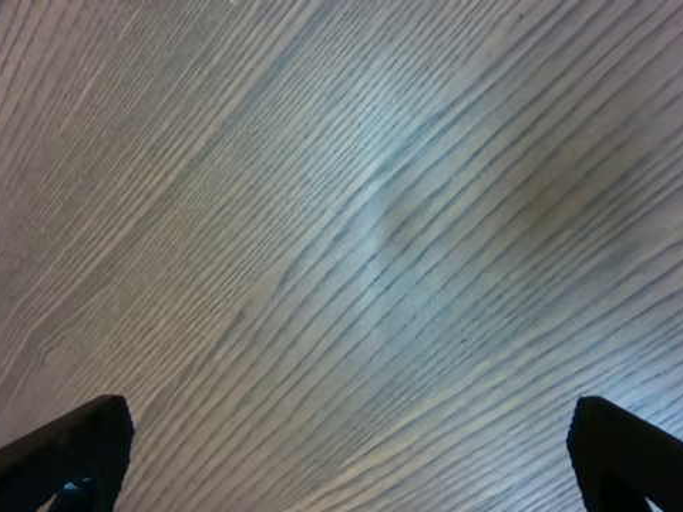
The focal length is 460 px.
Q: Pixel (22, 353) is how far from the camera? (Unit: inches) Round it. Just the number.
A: 14
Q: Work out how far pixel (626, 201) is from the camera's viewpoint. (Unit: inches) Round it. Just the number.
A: 9
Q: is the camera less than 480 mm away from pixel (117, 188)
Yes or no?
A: yes
